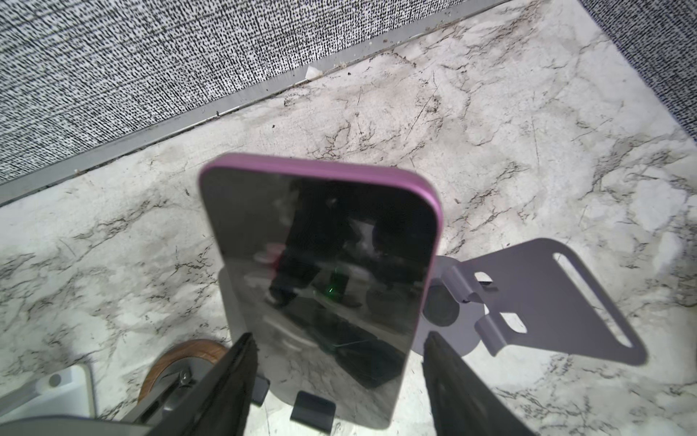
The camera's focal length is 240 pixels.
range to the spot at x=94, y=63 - 23 cm
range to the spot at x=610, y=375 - 21 cm
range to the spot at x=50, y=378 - 20 cm
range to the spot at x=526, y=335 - 15 cm
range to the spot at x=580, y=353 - 12 cm
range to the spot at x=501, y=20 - 29 cm
